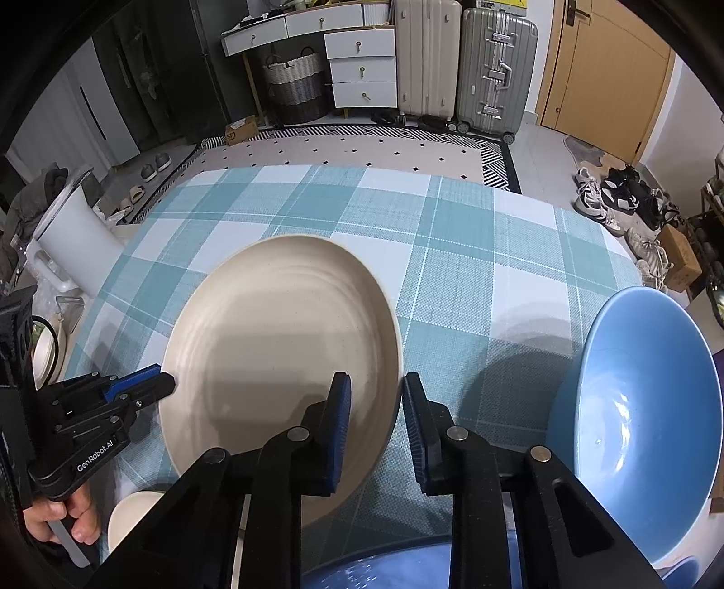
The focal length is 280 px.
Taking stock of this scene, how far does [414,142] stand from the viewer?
127.5cm

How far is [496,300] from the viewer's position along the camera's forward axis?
0.744 feet

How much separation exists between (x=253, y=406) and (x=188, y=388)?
5.9 centimetres

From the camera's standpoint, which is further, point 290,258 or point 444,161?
point 444,161

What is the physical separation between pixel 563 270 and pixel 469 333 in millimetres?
136

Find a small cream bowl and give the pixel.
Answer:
(131, 517)

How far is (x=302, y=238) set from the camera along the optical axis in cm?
17.6

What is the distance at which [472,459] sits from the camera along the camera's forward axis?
6.5 cm

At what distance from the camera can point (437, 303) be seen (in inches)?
8.99

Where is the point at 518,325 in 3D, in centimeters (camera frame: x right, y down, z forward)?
(12.2, 1.1, 21.5)

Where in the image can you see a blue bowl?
[643, 408]

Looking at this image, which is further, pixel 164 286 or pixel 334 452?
pixel 164 286

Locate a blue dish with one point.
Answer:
[385,567]

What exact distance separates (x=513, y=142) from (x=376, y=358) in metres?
1.74

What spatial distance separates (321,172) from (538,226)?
284 mm

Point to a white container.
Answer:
[77,245]

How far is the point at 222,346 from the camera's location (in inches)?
7.25

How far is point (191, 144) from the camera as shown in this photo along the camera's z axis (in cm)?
162.5

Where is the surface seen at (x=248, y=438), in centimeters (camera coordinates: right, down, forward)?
(-8.2, 8.2, 15.3)

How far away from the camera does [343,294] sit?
0.570 ft

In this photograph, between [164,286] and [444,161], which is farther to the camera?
[444,161]
